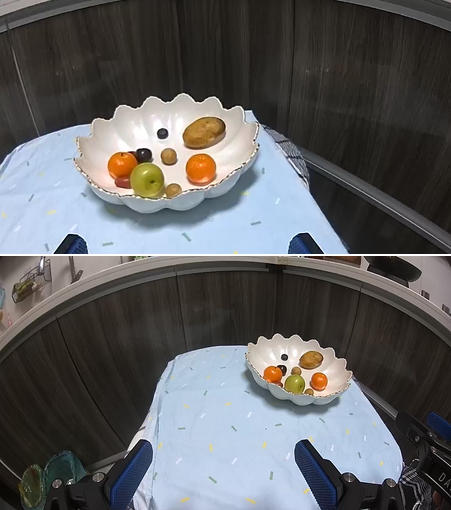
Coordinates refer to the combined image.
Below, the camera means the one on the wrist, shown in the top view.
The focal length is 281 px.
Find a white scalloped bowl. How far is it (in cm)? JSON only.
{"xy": [229, 182], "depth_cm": 33.9}
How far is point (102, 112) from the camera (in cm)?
72.0
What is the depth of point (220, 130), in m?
0.475
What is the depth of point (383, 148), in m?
0.395
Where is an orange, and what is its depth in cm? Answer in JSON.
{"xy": [122, 165], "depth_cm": 42.0}
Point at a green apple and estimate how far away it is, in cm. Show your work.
Pixel: (147, 181)
Opposite edges: (129, 181), (164, 181)
Size in the image = 164 − 129 = 35 px
Actual size ≈ 4.8 cm
Distance from the camera = focal length × actual size / size in the image = 281 × 4.8 / 35 = 38.5 cm
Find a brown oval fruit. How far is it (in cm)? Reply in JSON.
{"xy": [204, 133], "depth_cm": 47.3}
